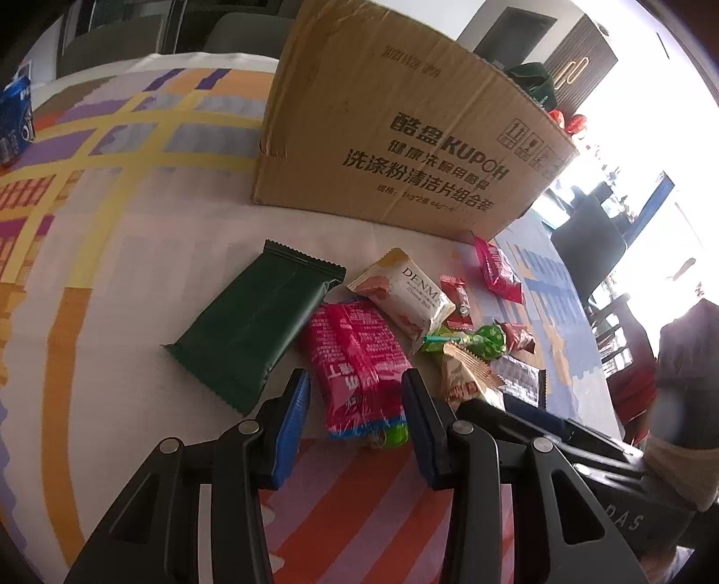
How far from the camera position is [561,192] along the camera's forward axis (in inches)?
97.66

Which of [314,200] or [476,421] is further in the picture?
[314,200]

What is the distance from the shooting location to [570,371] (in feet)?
0.808

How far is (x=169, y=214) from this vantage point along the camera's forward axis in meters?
0.145

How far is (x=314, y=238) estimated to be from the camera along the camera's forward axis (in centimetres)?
18.1

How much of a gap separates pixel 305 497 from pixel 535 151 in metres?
0.260

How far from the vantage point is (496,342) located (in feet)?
0.550

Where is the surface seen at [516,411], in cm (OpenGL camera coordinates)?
(9.8, -6.5, -14.0)

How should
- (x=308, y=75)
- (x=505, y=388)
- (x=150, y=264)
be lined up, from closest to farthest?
(x=308, y=75), (x=150, y=264), (x=505, y=388)

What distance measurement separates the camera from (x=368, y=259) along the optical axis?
0.629ft

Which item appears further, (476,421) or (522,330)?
(522,330)

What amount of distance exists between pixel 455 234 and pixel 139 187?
0.882ft

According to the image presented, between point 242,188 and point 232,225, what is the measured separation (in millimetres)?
40

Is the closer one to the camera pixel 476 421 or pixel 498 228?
pixel 476 421

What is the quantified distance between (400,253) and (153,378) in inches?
6.36

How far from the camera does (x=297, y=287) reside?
0.452 ft

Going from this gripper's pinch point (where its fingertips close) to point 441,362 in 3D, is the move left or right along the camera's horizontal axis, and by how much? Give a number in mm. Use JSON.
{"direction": "right", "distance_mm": 53}

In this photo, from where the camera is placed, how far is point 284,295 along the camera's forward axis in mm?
134

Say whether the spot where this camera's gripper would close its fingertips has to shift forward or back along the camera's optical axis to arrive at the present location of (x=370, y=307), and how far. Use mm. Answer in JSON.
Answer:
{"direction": "forward", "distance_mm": 30}

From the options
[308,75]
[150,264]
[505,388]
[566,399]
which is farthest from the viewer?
[566,399]

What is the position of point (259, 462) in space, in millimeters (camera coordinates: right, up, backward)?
(-27, -44, -65)

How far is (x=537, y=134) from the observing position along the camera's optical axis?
0.133m

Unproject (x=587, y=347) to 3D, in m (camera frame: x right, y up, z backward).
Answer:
(0.338, -0.062, -0.296)

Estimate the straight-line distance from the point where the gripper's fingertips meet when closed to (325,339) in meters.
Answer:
0.024

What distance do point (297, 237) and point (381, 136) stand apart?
8.4 cm

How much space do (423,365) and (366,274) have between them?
6.7 cm

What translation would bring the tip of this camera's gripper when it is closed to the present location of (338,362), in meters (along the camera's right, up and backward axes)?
(-0.008, 0.009, 0.010)
